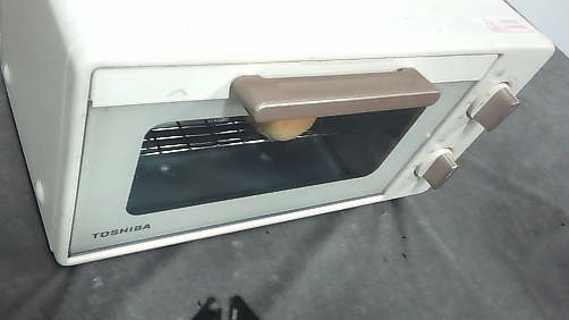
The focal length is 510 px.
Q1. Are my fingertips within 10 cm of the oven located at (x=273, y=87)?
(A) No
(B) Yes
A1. A

